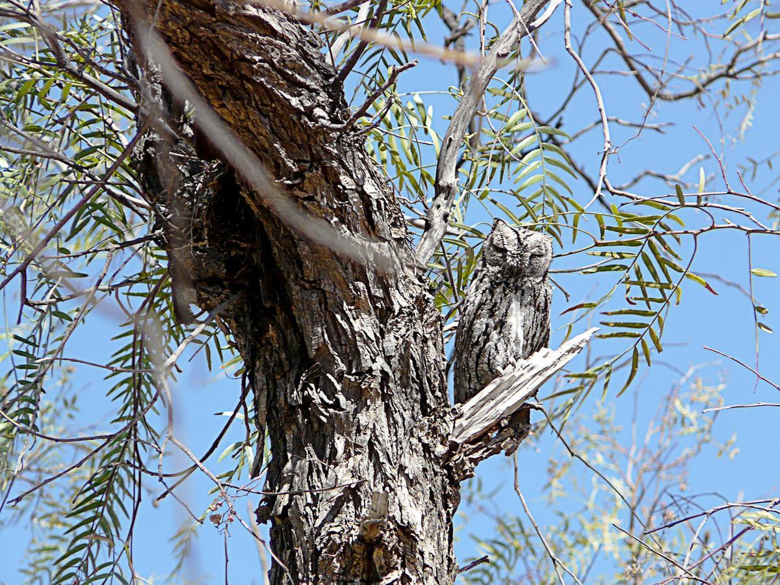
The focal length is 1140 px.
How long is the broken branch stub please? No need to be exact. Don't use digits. Seven inches.
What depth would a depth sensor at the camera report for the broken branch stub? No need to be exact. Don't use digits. Forty-four inches.
